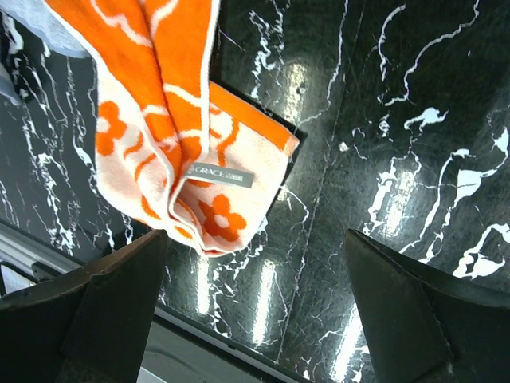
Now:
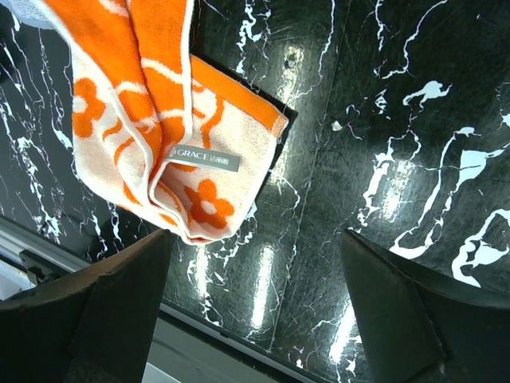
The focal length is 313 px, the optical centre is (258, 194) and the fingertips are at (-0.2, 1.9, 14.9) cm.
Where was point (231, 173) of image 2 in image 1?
[244, 189]
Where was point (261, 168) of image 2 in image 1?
[273, 185]
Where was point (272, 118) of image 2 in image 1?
[284, 139]
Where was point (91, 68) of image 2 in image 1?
[118, 92]
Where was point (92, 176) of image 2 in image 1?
[113, 191]
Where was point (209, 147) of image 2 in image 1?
[224, 164]
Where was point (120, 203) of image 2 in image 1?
[138, 216]
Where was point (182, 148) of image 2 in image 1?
[200, 166]
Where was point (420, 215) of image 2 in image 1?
[421, 229]
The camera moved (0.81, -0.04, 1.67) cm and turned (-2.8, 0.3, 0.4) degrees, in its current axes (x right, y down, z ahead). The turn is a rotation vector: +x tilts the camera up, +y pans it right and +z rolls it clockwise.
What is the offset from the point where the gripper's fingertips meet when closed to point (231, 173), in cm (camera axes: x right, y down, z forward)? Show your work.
Same point in image 1: (244, 189)
Lens distortion: small
Corrected for the turn = (244, 189) rotated by (2.8, -0.3, -0.4) degrees = (242, 174)
Disparity in x = 242 - 231 = 11 px
Pixels from centre = 242 - 258 = -16 px
Depth = (focal length · move right - pixels from centre · move ahead) / disparity = (313 · 0.81 - (-16) · 1.67) / 11 = (253.53 - (-26.72)) / 11 = 280.25 / 11 = 25.5 cm
Right of the camera = (x - centre x) · depth / focal length = (231 - 258) · 25.5 / 313 = -2.2 cm
Down from the camera = (y - centre y) · depth / focal length = (173 - 194) · 25.5 / 313 = -1.7 cm
Offset = (right, down, depth) - fingertips = (-2.2, -1.7, 25.5) - (-0.2, 1.9, 14.9) = (-2.0, -3.6, 10.6) cm
Is that point where the fingertips would close? no
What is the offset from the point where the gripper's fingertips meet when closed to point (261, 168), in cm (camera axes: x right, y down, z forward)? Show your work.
Same point in image 1: (273, 185)
Lens distortion: small
Corrected for the turn = (273, 185) rotated by (2.8, -0.3, -0.4) degrees = (271, 170)
Disparity in x = 271 - 261 = 10 px
Pixels from centre = 271 - 258 = 13 px
Depth = (focal length · move right - pixels from centre · move ahead) / disparity = (313 · 0.81 - 13 · 1.67) / 10 = (253.53 - 21.71) / 10 = 231.82 / 10 = 23.2 cm
Right of the camera = (x - centre x) · depth / focal length = (261 - 258) · 23.2 / 313 = 0.2 cm
Down from the camera = (y - centre y) · depth / focal length = (168 - 194) · 23.2 / 313 = -1.9 cm
Offset = (right, down, depth) - fingertips = (0.2, -1.9, 23.2) - (-0.2, 1.9, 14.9) = (0.4, -3.8, 8.3) cm
Is that point where the fingertips would close? no
